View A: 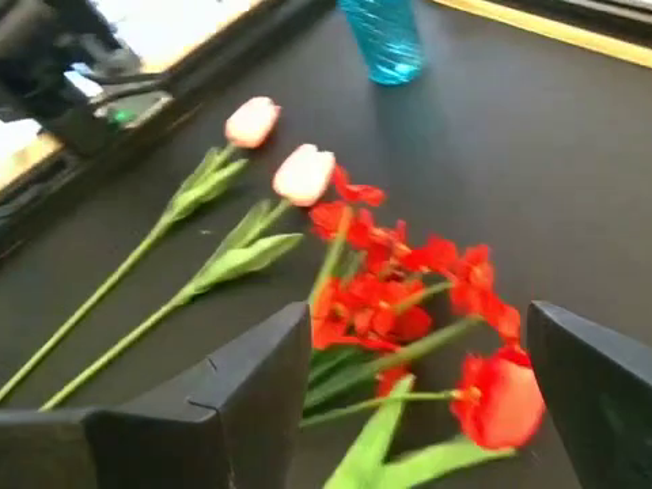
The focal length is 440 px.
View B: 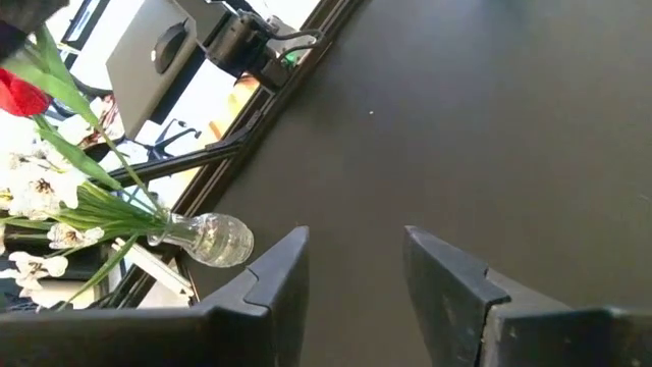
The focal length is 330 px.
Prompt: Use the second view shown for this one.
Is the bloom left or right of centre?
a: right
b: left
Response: b

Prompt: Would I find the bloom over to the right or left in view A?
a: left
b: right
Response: b

